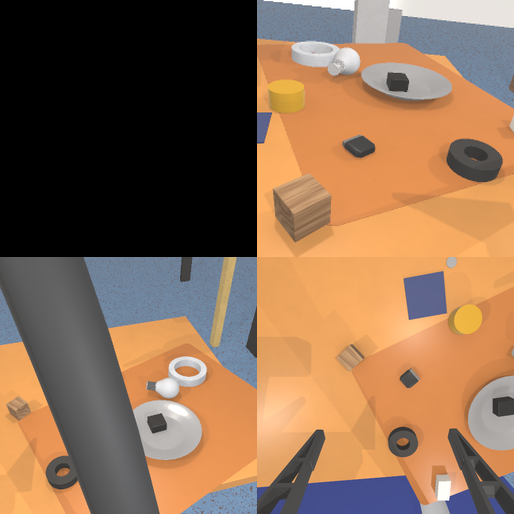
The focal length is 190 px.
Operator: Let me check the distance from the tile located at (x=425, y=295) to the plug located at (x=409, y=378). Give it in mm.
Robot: 172 mm
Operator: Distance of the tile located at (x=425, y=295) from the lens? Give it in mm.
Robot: 377 mm
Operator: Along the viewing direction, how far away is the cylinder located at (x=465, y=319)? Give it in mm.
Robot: 360 mm
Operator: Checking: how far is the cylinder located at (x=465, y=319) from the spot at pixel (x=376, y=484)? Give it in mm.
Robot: 868 mm
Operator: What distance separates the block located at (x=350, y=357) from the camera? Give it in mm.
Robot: 370 mm
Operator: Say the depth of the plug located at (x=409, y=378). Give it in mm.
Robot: 408 mm
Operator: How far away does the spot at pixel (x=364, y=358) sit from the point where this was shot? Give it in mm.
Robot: 408 mm
